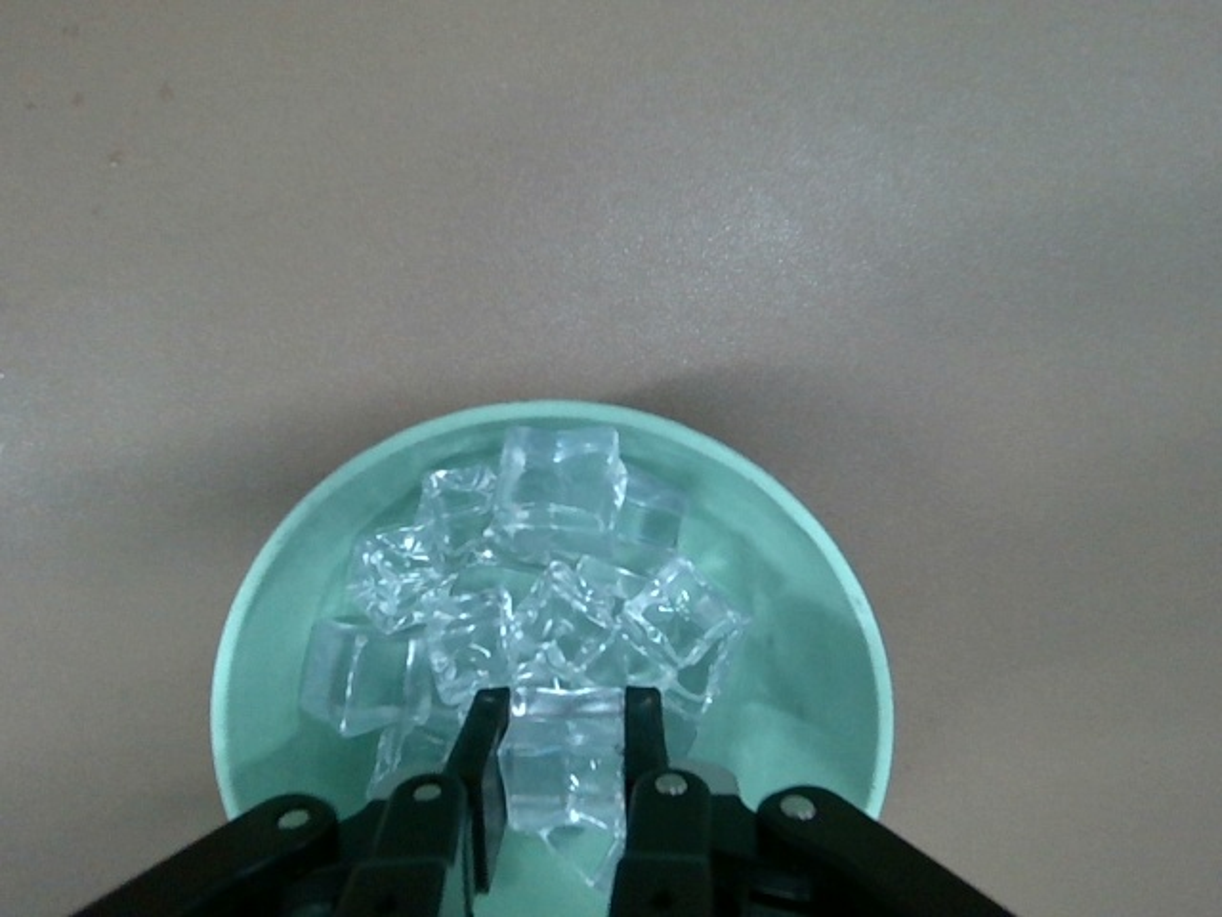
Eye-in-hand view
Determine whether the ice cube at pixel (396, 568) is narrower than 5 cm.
Yes

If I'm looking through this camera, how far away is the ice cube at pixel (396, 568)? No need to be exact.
17 cm

